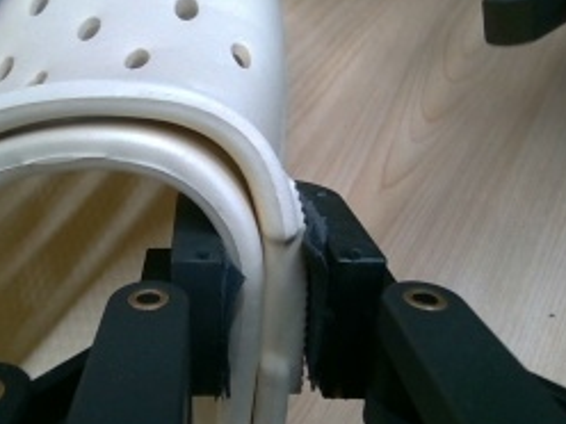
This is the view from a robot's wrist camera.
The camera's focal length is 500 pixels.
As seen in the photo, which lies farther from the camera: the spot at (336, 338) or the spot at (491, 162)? The spot at (491, 162) lies farther out.
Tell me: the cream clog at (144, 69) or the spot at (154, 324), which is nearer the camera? It's the spot at (154, 324).
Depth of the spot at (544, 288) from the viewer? Estimated at 23.2 centimetres.
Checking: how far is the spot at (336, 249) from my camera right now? I'd estimate 8.3 centimetres.
